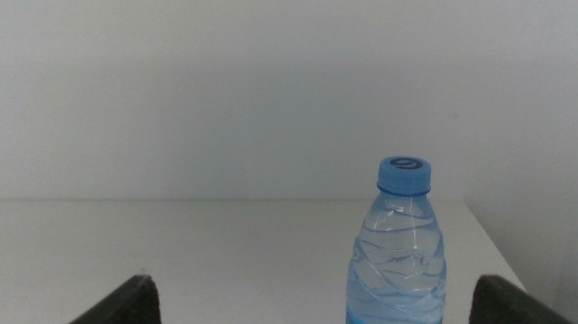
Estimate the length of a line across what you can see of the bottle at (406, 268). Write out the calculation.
True span ≈ 6.0 cm
Opposite edges: (350, 267), (446, 270)
Span in the image = sqrt((446 - 350)^2 + (270 - 267)^2) = 96 px
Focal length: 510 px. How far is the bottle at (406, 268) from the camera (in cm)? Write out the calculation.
Depth = focal length * true span / span in the image = 510 * 6.0 / 96 = 31.9 cm
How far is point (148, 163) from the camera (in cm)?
63.8
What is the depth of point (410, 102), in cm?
59.5
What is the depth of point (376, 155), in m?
0.62
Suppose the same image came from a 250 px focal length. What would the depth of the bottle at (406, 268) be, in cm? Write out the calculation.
Depth = focal length * true span / span in the image = 250 * 6.0 / 96 = 15.6 cm
